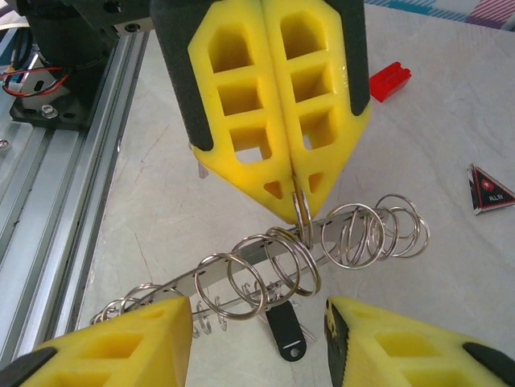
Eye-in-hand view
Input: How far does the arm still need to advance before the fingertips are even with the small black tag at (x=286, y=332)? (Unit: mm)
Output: 99
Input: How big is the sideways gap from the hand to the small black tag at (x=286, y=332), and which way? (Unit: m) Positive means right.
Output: 0.022
